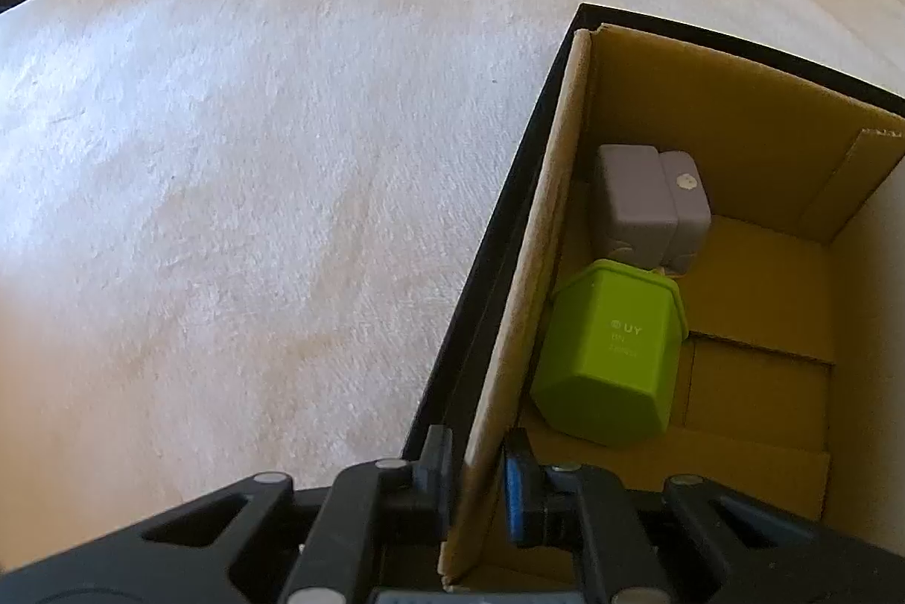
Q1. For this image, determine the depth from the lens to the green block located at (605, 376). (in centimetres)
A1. 16.3 cm.

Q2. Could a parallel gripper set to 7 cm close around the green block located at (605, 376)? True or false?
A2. True.

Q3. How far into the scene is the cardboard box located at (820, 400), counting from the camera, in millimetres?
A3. 193 mm.

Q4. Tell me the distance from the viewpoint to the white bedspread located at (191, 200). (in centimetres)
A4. 26.8 cm.

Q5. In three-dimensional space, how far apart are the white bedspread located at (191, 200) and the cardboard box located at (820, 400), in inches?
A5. 12.6 in.

